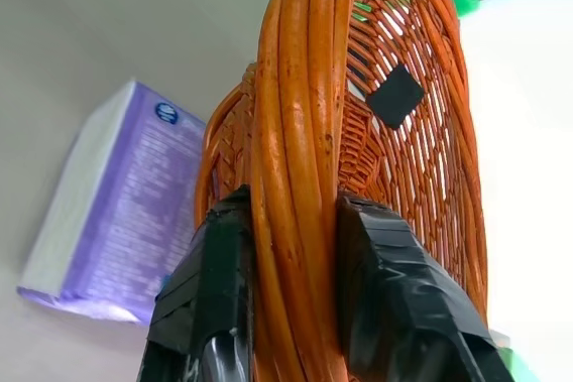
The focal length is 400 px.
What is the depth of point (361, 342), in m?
0.067
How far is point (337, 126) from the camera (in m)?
0.084
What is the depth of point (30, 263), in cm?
17.2
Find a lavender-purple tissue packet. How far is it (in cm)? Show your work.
Pixel: (116, 232)
Opposite edges: (84, 313), (167, 101)
Apparent size = sqrt((167 - 84)**2 + (313 - 101)**2) = 228 px
True size ~ 8.8 cm
Depth = focal length * true size / apparent size = 400 * 8.8 / 228 = 15.4 cm
